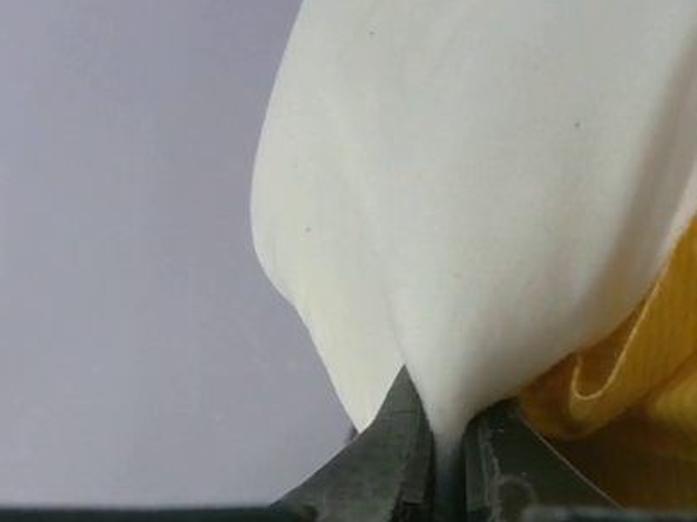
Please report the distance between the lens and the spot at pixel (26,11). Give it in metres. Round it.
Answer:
0.79 metres
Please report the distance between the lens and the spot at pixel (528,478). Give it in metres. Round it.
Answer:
0.08 metres
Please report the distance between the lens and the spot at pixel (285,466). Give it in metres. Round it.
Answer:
0.91 metres
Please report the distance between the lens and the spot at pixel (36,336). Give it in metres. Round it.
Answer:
0.81 metres
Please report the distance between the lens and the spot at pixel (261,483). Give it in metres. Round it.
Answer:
0.90 metres
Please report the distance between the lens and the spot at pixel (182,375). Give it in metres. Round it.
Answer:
0.86 metres
